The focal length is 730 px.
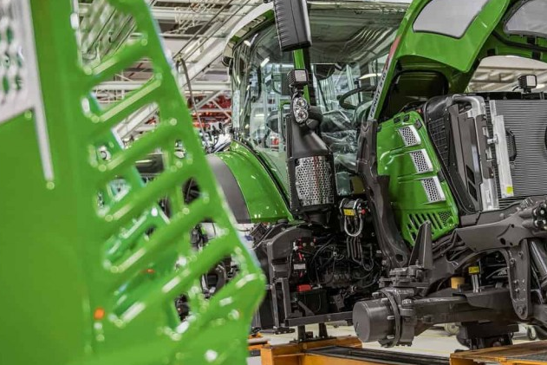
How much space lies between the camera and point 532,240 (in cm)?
420

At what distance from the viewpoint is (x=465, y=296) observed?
456 cm

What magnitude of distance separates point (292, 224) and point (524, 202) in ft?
7.18

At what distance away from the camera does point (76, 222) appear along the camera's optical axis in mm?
1472

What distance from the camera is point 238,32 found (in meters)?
6.59

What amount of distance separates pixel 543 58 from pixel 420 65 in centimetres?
87

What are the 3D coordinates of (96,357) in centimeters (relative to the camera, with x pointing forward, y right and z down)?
(146, -35, 35)

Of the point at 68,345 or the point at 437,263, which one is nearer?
the point at 68,345

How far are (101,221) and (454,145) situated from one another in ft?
12.0

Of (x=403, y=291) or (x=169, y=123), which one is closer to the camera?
(x=169, y=123)

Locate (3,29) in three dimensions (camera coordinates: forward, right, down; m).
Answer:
(1.51, -0.56, -0.32)

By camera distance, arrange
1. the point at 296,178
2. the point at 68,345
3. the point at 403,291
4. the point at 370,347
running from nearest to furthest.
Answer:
1. the point at 68,345
2. the point at 403,291
3. the point at 296,178
4. the point at 370,347

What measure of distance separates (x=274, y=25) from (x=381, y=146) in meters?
1.56

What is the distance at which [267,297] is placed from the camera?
6137 mm

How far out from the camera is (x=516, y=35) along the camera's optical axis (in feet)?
15.9

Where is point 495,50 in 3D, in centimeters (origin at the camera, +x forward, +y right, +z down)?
(494, 153, -91)

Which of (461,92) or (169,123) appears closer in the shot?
(169,123)

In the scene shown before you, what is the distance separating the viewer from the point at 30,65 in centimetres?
149

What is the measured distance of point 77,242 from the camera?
147 centimetres

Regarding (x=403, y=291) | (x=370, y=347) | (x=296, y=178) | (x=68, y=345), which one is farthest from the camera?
(x=370, y=347)

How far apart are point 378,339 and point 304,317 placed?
1.28m

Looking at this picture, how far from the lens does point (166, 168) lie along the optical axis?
1649mm

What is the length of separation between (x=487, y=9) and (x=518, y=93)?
1.97 ft
